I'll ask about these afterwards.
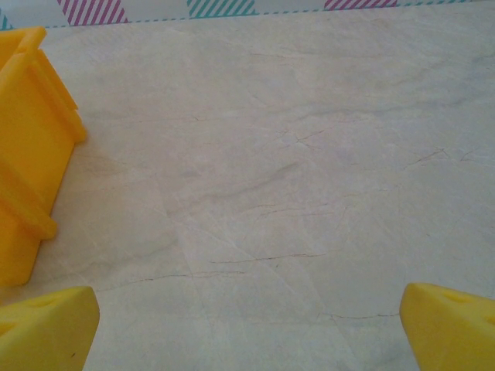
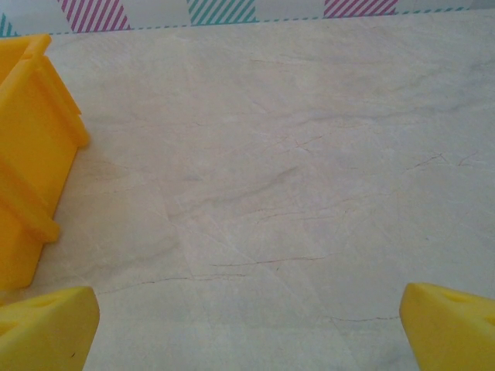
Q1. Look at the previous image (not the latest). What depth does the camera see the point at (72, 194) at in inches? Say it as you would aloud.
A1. Eight inches.

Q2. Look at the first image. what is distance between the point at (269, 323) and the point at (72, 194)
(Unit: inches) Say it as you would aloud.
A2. Six inches.

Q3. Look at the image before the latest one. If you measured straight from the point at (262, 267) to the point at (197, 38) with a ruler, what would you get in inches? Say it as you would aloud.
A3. Eleven inches.

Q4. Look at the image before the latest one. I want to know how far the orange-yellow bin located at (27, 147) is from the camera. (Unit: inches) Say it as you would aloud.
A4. Seven inches.

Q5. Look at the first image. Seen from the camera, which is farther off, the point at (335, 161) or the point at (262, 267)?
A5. The point at (335, 161).

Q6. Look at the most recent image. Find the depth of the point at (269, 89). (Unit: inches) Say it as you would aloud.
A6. Eleven inches.

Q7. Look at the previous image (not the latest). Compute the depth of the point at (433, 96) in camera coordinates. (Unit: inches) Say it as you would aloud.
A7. Ten inches.

